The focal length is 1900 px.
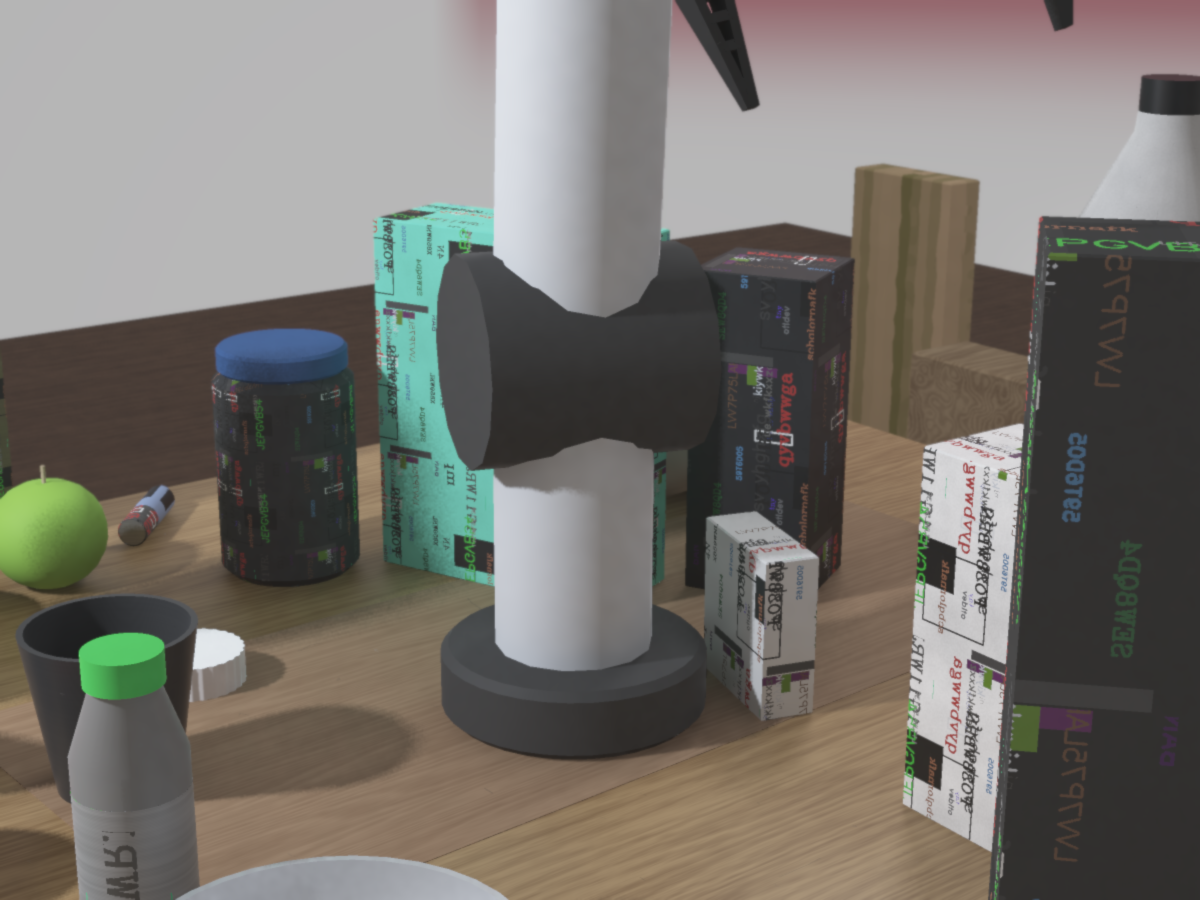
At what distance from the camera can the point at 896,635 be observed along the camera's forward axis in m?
1.043

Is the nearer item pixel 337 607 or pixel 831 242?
pixel 337 607

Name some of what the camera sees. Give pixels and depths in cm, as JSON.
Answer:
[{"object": "bottle", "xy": [131, 777], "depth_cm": 67.9}, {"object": "battery", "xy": [146, 516], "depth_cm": 117.8}]

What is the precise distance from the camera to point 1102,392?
0.535 metres

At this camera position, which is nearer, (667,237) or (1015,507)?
(1015,507)

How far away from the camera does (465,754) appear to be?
90.2cm

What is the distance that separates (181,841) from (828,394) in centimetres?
50.3

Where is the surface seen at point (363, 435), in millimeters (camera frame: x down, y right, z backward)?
(-35, -572, -4593)

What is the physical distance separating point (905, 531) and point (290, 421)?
398 millimetres

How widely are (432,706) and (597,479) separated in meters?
0.158

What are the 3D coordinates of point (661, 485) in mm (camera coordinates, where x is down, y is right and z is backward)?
(21, 36, -1099)

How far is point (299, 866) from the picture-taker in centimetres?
69.8

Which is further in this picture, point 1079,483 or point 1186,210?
point 1186,210

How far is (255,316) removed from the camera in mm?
5774

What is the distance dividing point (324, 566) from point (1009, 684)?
58.8cm

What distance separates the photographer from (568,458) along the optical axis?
2.881ft

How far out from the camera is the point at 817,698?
37.97 inches

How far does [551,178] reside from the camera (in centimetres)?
83.4
